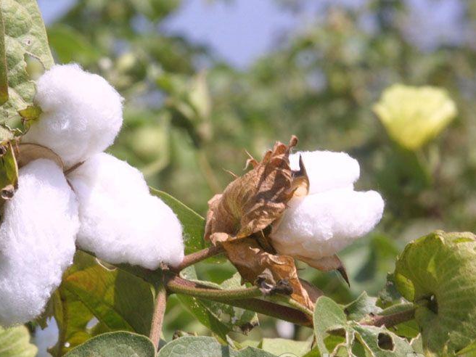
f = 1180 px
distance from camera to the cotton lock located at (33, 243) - 32.6 centimetres
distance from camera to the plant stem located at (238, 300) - 35.0 centimetres
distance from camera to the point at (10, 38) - 36.0 centimetres
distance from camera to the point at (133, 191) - 35.1 centimetres
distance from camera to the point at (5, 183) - 33.8 centimetres
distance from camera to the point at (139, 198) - 35.1 centimetres
